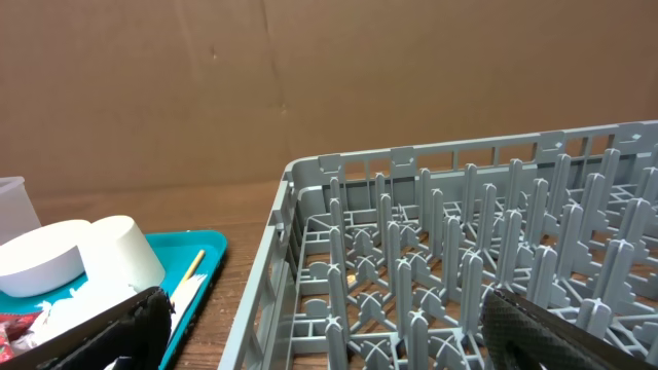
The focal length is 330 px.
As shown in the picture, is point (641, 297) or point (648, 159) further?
point (648, 159)

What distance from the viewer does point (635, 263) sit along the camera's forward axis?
0.32 meters

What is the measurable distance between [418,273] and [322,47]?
383mm

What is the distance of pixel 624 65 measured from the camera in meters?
0.52

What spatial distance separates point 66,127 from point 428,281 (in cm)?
71.6

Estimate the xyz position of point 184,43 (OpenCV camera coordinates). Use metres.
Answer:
(-0.237, -0.235, 0.555)

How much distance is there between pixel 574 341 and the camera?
0.207ft

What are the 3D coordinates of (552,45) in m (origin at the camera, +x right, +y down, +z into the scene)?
(0.351, -0.214, 0.511)

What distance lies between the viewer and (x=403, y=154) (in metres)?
0.43

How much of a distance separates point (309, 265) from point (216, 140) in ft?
1.14

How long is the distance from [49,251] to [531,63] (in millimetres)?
732

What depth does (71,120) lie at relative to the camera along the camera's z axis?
0.64 m

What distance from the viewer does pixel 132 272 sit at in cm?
36.8

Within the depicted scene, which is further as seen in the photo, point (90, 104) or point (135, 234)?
point (90, 104)

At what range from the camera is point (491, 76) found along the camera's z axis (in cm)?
53.8

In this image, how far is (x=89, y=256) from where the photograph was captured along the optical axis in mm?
353

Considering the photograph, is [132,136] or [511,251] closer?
[511,251]
